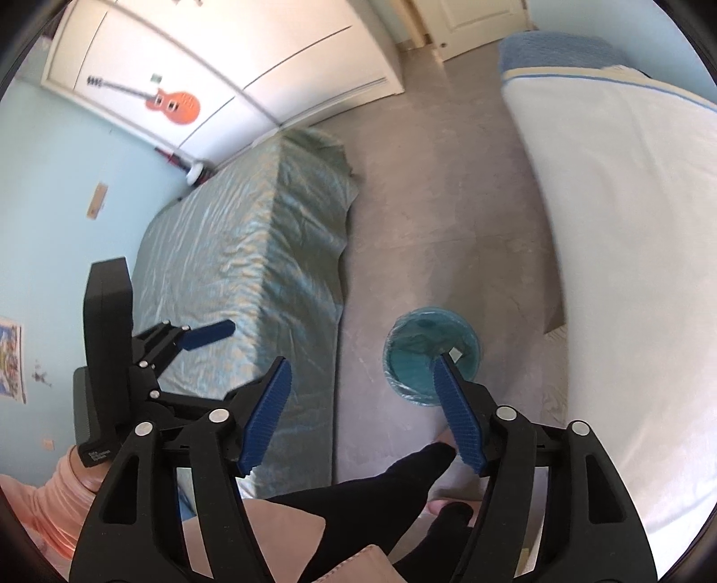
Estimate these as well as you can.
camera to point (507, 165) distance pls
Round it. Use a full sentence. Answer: The distance between the lens and point (507, 165) is 34 inches.
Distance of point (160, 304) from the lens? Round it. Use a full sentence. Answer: Measured from the camera, point (160, 304) is 39 inches away.
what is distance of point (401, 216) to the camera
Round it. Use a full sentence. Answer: Along the camera's viewing axis, point (401, 216) is 40 inches out.
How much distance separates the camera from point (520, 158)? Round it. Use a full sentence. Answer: The distance from the camera to point (520, 158) is 33 inches.
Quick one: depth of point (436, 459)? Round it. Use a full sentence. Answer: From the viewpoint of this photo, point (436, 459) is 24 inches away.
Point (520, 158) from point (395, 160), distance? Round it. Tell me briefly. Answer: Straight-line distance, point (520, 158) to point (395, 160): 21 inches.
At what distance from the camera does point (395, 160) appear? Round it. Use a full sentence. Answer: The depth of point (395, 160) is 43 inches.
